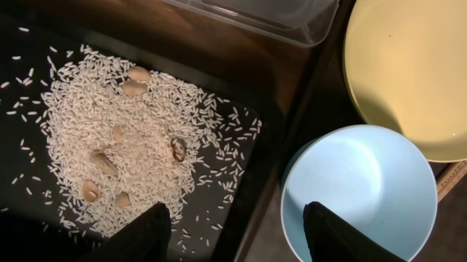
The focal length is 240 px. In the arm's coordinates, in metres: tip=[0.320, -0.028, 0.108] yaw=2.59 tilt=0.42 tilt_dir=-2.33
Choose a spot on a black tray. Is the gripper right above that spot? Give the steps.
Black tray: at (22, 220)
Going straight down, the gripper lands at: (222, 163)
Error right in the picture ≈ -0.172 m
Error up in the picture ≈ -0.049 m
Picture right, in the arm's axes = (cos(yaw), sin(yaw)) = (cos(2.59), sin(2.59)) = (-0.852, 0.524)
Picture up, in the arm's axes = (-sin(yaw), cos(yaw)) = (-0.524, -0.852)
Move = error right · picture right + error up · picture up = -0.172 · (-0.852, 0.524) + (-0.049) · (-0.524, -0.852) = (0.172, -0.048) m
New position = tip + move = (0.320, -0.028) + (0.172, -0.048) = (0.492, -0.076) m
Length of the move = √(0.172² + (-0.048)²) = 0.179 m
Lined up (within 0.02 m)? 0.179 ≥ 0.02, so no
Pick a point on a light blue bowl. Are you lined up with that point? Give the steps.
Light blue bowl: at (359, 170)
Going straight down, the gripper lands at: (222, 163)
Error right in the picture ≈ 0.126 m
Error up in the picture ≈ -0.007 m
Picture right, in the arm's axes = (cos(yaw), sin(yaw)) = (cos(2.59), sin(2.59)) = (-0.852, 0.524)
Picture up, in the arm's axes = (-sin(yaw), cos(yaw)) = (-0.524, -0.852)
Move = error right · picture right + error up · picture up = 0.126 · (-0.852, 0.524) + (-0.007) · (-0.524, -0.852) = (-0.104, 0.072) m
New position = tip + move = (0.320, -0.028) + (-0.104, 0.072) = (0.216, 0.044) m
Length of the move = √((-0.104)² + 0.072²) = 0.126 m
Lined up (within 0.02 m)? 0.126 ≥ 0.02, so no
